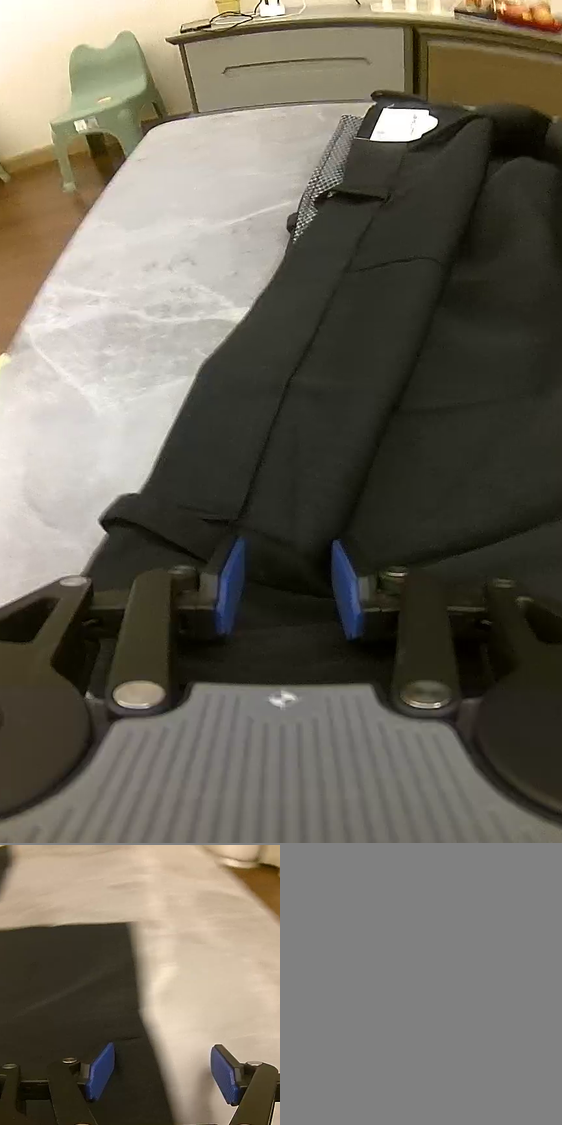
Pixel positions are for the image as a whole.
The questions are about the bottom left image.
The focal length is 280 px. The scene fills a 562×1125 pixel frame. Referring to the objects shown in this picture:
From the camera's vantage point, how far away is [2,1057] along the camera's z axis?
15.6cm

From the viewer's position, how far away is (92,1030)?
17.6 centimetres

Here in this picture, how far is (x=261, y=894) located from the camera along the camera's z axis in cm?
132.0

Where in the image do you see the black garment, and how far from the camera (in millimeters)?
(5, 992), 192 millimeters

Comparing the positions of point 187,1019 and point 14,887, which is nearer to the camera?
point 187,1019

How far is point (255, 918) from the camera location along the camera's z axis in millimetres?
286

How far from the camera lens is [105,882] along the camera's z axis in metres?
0.317

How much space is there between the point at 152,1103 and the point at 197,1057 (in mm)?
43

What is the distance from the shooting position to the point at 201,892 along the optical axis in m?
0.316

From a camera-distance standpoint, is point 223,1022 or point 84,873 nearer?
point 223,1022

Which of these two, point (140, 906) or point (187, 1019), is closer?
point (187, 1019)

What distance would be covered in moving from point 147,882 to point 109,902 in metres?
0.064

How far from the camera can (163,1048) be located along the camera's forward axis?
17.0 cm

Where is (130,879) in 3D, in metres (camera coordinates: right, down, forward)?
(-0.013, -0.129, 0.324)

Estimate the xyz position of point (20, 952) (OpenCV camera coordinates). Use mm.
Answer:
(-104, -29, 224)

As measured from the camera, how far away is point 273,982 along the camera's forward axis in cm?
21.7

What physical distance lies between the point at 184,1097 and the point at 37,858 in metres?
0.382

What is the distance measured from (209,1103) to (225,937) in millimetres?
164
